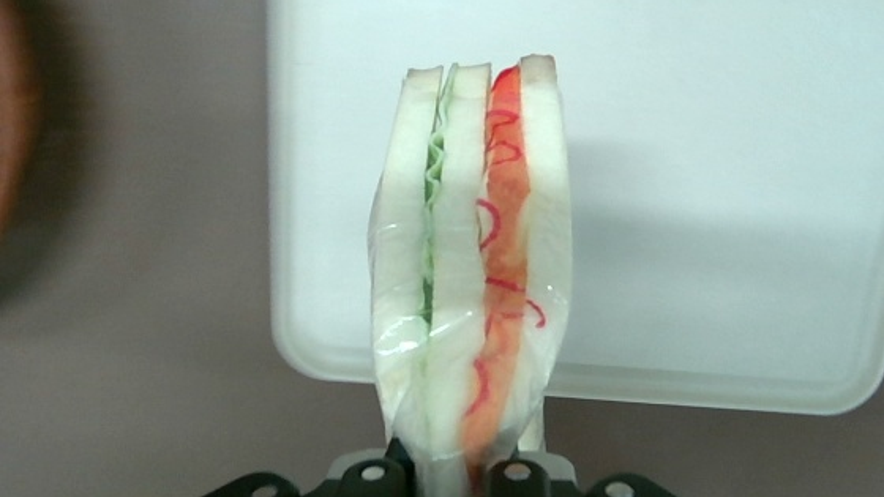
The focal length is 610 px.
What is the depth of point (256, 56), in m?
0.346
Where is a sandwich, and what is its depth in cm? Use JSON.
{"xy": [471, 270], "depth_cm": 13.8}
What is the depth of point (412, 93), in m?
0.179
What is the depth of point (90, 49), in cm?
34.4
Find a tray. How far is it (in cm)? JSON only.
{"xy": [742, 158], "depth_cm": 35.6}
